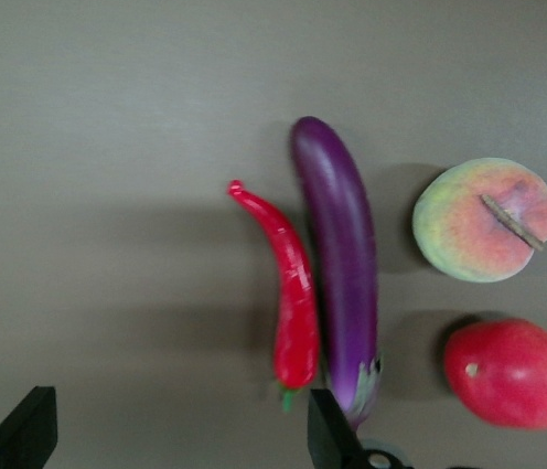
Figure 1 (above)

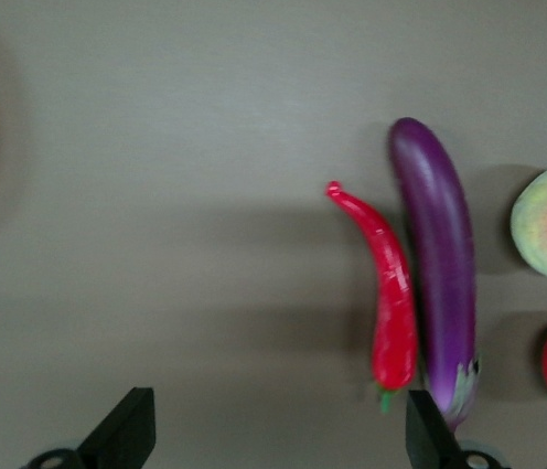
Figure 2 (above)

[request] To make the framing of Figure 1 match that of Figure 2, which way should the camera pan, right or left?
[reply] left
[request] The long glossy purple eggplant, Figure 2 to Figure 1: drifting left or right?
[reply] left
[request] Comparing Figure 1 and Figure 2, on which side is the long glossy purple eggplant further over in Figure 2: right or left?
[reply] right
